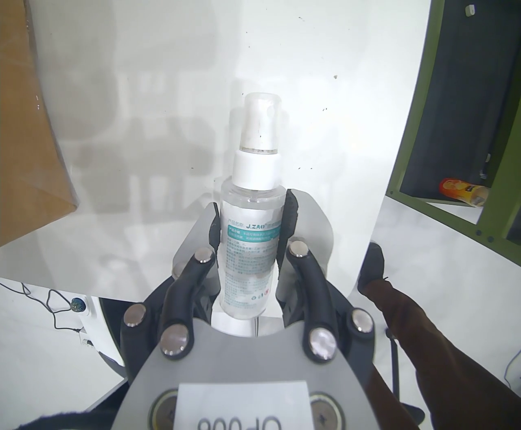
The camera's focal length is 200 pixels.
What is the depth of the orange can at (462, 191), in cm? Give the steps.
True span ≈ 6.0 cm
Opposite edges: (460, 201), (465, 181)
Span in the image = √((465 − 460)² + (201 − 181)²) = 21 px
Distance from the camera = focal length × true span / span in the image = 200 × 6.0 / 21 = 57.1 cm
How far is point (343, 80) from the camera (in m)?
0.119
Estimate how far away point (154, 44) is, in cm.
11.9
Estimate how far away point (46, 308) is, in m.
1.011
